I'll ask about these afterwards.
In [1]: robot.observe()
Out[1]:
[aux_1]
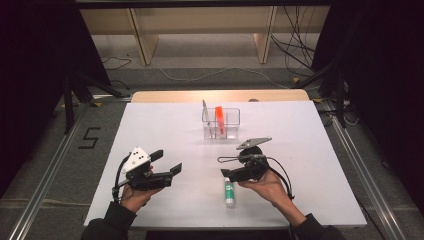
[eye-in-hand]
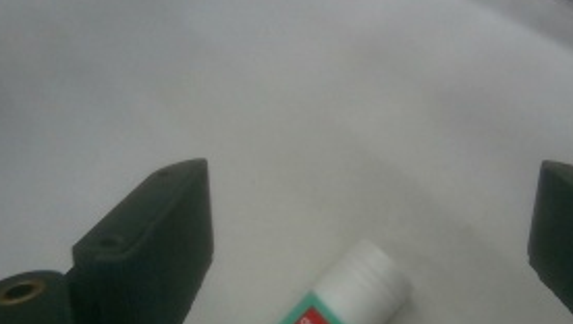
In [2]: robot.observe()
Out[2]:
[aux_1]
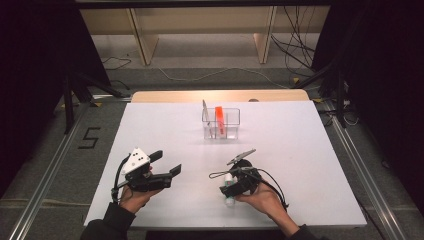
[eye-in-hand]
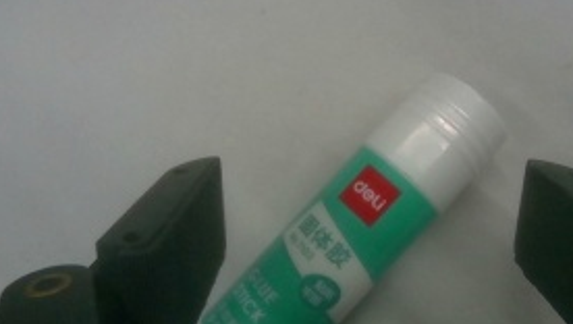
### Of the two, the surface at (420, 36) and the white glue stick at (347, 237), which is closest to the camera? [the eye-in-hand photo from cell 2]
the white glue stick at (347, 237)

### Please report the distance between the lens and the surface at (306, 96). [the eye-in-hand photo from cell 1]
roughly 21 centimeters

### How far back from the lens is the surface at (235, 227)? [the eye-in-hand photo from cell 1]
roughly 19 centimeters

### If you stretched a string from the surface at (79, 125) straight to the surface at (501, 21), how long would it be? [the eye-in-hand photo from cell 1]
roughly 22 centimeters

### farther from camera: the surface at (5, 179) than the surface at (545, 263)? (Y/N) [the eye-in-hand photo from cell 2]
Y

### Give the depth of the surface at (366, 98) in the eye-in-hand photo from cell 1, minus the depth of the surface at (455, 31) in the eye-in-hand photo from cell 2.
8 centimeters

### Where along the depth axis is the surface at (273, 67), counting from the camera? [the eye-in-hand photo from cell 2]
roughly 14 centimeters

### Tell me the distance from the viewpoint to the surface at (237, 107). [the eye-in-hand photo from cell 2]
roughly 14 centimeters

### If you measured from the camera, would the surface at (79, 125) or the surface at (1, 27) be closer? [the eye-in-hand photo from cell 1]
the surface at (79, 125)

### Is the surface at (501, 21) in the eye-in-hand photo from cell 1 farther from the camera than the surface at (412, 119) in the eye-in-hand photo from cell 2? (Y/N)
Y

